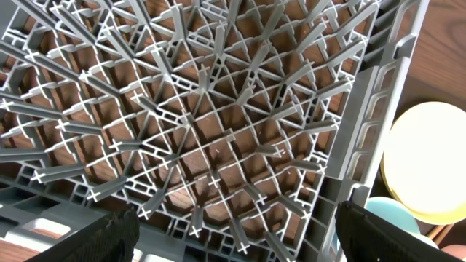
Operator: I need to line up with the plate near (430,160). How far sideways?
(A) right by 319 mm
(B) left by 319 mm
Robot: A
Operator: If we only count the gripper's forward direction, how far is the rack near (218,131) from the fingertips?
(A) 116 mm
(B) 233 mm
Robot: B
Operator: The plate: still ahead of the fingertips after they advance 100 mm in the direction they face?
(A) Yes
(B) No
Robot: A
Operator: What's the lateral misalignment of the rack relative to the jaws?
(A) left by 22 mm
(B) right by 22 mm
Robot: A
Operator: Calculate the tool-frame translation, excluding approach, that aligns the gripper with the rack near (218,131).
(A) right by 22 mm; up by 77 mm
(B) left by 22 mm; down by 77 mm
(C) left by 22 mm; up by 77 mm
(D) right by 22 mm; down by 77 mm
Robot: B
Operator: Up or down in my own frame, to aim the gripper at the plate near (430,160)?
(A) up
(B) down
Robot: B
